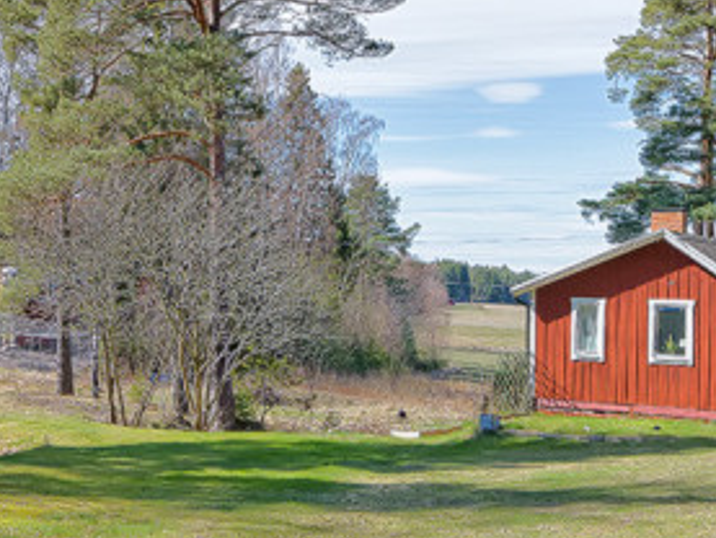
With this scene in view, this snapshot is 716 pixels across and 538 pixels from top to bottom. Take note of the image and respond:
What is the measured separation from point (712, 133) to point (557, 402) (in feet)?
42.2

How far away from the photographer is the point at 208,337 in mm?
22899

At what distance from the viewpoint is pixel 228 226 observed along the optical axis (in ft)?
73.0

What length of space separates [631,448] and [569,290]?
19.9ft

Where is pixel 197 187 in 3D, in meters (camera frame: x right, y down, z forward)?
(-3.30, -1.65, 23.88)

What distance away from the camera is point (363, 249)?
143 feet

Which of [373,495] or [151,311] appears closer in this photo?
[373,495]

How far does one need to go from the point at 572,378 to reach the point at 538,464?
23.6ft

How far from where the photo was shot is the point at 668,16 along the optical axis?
113ft

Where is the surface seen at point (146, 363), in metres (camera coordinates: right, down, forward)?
(-4.37, 1.96, 23.65)

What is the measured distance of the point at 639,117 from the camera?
116 feet

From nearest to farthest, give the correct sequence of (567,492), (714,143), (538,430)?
(567,492) < (538,430) < (714,143)

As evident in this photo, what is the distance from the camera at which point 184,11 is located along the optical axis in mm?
24887

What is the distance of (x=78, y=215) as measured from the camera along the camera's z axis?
77.7 feet

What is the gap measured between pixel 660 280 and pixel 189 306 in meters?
9.68

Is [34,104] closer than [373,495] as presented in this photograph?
No

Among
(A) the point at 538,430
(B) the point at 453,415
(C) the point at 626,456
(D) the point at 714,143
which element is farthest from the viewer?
(D) the point at 714,143

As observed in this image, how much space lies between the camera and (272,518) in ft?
43.0

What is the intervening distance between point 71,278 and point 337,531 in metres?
11.9

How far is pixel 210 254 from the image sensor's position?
21744mm

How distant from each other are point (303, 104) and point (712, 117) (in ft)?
48.6

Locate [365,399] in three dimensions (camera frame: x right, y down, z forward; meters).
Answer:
(0.22, 3.69, 32.19)

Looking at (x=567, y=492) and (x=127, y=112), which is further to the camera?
(x=127, y=112)
